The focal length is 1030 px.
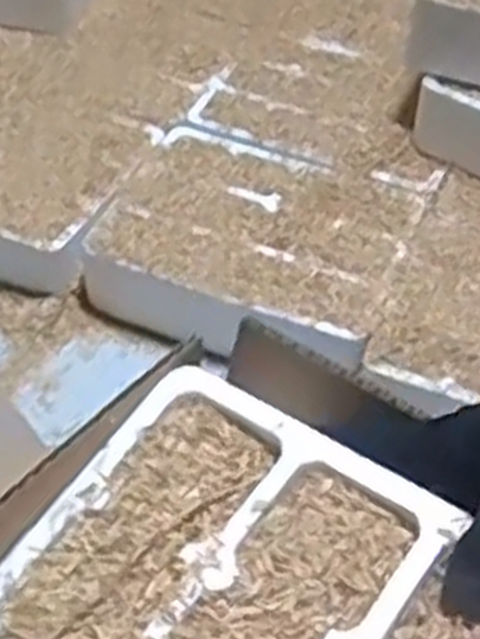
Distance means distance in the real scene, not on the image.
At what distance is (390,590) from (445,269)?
504 millimetres

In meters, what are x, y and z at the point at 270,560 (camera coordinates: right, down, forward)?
(0.011, 0.081, 0.356)

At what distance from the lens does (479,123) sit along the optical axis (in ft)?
2.780

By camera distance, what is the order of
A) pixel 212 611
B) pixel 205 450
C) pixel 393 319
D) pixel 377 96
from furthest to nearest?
pixel 377 96
pixel 393 319
pixel 205 450
pixel 212 611

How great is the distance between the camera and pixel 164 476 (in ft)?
1.250

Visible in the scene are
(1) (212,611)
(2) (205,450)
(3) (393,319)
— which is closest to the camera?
(1) (212,611)

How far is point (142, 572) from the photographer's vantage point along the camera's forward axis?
1.178ft

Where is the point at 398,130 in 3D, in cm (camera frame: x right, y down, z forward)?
(14.3, -17.1, 91.9)

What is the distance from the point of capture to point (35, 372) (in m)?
0.825

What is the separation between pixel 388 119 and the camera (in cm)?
94.0

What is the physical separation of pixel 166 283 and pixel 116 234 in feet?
0.201

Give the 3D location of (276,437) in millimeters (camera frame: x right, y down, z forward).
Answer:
(13, 43, 384)

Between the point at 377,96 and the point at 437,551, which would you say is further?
the point at 377,96

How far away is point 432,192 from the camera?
881mm

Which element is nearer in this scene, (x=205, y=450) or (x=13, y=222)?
(x=205, y=450)

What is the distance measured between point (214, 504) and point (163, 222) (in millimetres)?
491

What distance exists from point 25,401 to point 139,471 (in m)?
0.441

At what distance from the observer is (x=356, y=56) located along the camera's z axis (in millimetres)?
1020

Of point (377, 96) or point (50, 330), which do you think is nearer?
point (50, 330)

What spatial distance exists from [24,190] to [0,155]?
0.053 metres

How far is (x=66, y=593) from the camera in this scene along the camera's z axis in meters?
0.358

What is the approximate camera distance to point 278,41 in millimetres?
1027

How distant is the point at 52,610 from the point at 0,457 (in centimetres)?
41.1
